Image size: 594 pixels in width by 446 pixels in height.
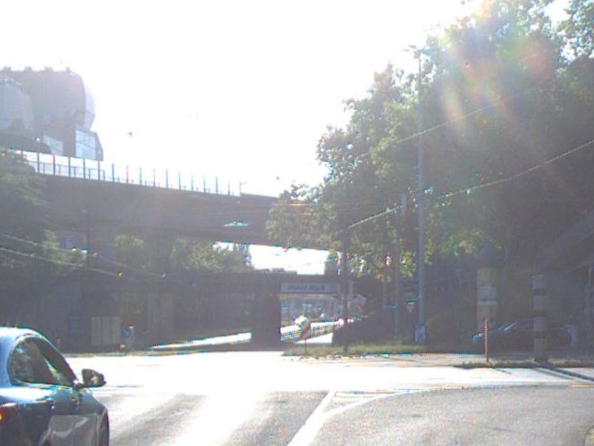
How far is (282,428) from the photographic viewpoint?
20819 mm

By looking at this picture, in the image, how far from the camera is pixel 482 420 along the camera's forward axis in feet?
73.0

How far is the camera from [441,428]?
20772 mm

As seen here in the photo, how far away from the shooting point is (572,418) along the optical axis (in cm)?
2276

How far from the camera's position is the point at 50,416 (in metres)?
10.9
